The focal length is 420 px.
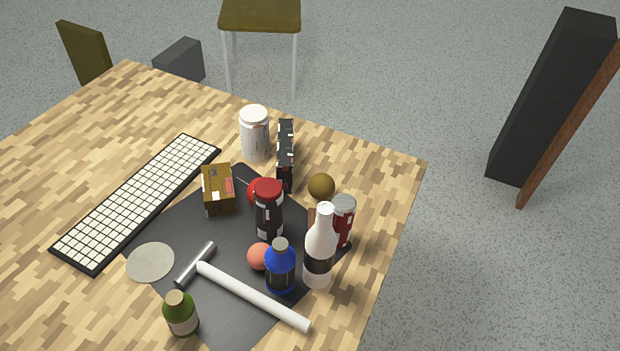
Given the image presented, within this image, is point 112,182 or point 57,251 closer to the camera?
point 57,251

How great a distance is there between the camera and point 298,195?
102.4 centimetres

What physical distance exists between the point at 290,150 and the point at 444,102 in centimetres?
185.4

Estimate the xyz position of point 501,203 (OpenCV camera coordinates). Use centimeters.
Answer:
(93.9, 13.8, 203.1)

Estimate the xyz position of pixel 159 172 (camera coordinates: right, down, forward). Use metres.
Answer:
(-0.374, -0.008, 1.028)

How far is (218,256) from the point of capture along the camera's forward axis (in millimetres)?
893

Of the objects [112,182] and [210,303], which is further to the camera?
[112,182]

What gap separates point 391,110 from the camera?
2.490 metres

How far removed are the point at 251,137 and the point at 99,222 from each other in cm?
39.3

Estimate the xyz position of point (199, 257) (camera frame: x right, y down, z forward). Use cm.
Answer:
(-22.8, 16.9, 85.9)

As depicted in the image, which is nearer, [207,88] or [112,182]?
[112,182]

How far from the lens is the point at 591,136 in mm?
2424

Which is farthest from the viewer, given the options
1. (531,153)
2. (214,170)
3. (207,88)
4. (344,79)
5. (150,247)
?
(344,79)

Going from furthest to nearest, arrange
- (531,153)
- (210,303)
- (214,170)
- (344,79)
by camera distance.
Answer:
1. (344,79)
2. (531,153)
3. (214,170)
4. (210,303)

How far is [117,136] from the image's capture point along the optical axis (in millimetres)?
1131

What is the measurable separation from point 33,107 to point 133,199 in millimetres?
1824

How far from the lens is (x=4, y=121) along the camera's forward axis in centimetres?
223.8

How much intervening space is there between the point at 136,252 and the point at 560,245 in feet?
5.936

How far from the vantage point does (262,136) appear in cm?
103.0

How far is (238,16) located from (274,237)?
1.664m

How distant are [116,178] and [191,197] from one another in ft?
0.659

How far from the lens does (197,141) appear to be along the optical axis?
1111 millimetres

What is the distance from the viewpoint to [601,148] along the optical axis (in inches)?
92.81
